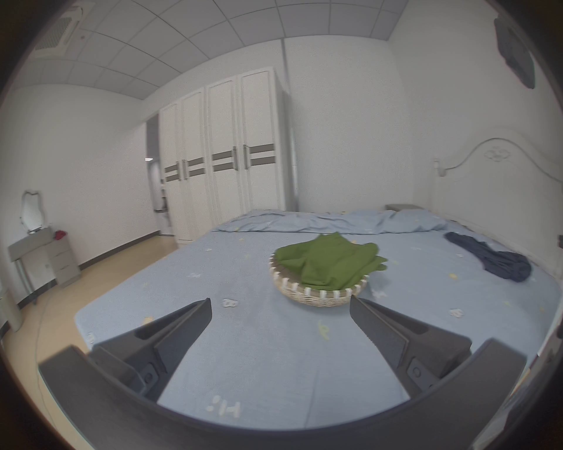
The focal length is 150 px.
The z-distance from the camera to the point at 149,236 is 2.51 metres.
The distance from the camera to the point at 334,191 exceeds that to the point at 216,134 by 0.42 metres.
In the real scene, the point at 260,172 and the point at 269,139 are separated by 0.32 metres, point to point.
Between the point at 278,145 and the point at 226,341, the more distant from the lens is the point at 278,145.
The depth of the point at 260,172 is 1.41 metres.
